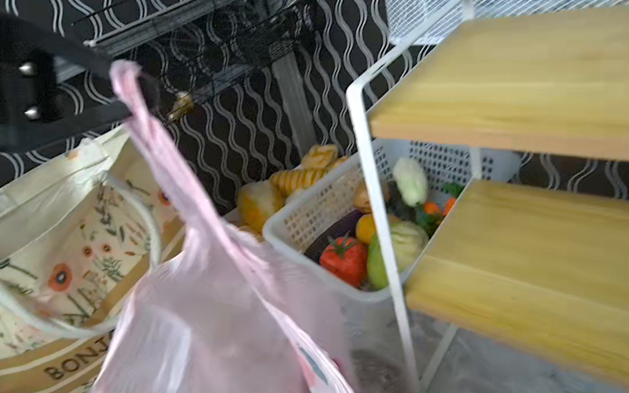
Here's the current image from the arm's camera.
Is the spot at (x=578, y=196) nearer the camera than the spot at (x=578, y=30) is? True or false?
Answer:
false
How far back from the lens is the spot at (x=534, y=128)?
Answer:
Close to 8.8 inches.
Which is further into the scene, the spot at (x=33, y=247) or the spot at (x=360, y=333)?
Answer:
That's the spot at (x=360, y=333).
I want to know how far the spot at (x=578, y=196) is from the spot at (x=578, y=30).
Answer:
That's roughly 7.0 inches.
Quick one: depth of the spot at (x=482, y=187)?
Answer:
It's about 18.5 inches away.
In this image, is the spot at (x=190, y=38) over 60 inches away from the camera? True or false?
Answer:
false
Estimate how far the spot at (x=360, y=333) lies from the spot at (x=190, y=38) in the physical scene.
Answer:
22.7 inches or so.
